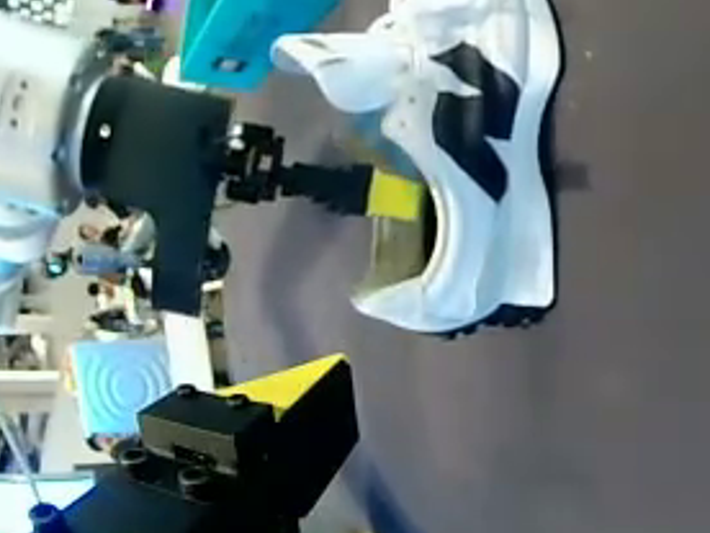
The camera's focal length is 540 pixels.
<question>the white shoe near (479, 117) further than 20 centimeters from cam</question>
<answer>Yes.</answer>
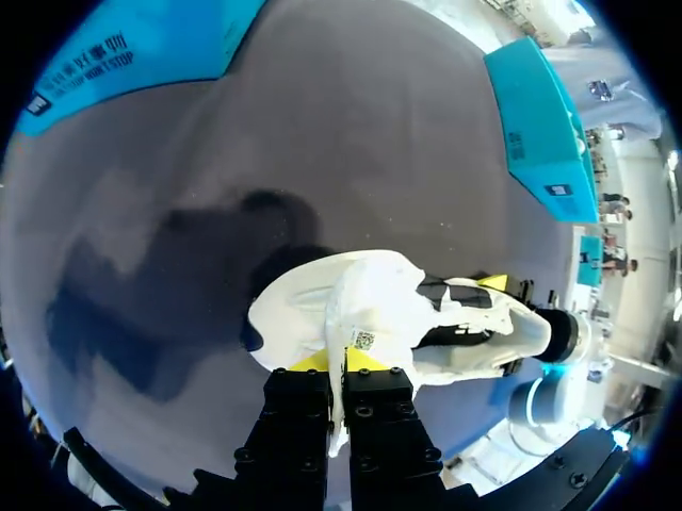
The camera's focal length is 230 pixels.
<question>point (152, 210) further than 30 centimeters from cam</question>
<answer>No.</answer>
